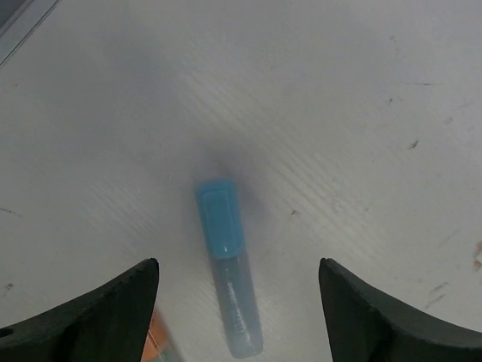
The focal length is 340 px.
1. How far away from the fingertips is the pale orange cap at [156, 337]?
My estimate: 10.1 cm.
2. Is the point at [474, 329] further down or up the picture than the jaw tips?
In the picture, the point at [474, 329] appears further down.
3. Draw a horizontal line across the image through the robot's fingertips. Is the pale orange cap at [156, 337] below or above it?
In the image, the pale orange cap at [156, 337] is below the robot's fingertips.
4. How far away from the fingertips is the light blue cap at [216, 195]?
My estimate: 5.8 cm.
